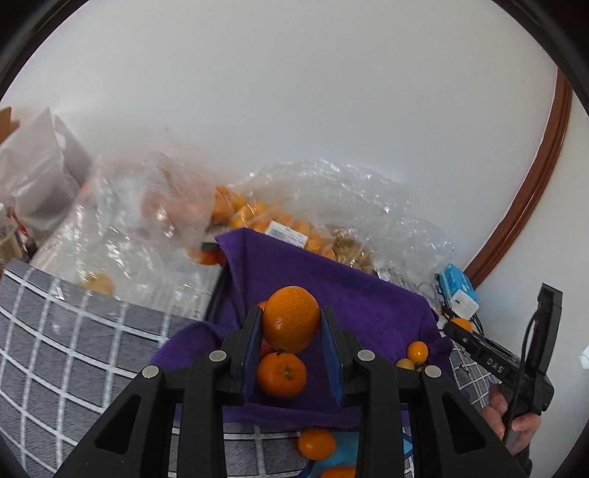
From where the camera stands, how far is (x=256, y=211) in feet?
1.032

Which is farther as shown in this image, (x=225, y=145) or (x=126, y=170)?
(x=225, y=145)

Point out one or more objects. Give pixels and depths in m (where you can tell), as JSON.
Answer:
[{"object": "round mandarin", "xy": [291, 318], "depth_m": 0.102}, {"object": "grey checked cloth", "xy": [74, 349]}, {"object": "purple towel", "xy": [368, 294], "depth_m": 0.320}]

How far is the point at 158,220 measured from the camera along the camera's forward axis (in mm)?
208

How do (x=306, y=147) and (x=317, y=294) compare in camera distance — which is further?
(x=306, y=147)

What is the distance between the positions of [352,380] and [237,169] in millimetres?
361

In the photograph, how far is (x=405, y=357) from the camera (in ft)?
0.844

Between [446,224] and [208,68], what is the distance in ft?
1.972

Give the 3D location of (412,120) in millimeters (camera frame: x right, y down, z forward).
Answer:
(223, -249, 317)

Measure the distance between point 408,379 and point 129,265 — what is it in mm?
234

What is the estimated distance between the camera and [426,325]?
0.306 m

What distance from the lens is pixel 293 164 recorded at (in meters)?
0.301

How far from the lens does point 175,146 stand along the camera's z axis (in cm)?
31.4

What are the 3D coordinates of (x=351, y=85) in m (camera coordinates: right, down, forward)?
(0.097, -0.277, 0.281)

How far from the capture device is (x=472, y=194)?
417 millimetres

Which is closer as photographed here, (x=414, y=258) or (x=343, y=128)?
(x=343, y=128)

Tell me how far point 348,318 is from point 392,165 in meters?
0.292

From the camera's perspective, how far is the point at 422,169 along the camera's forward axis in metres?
0.378
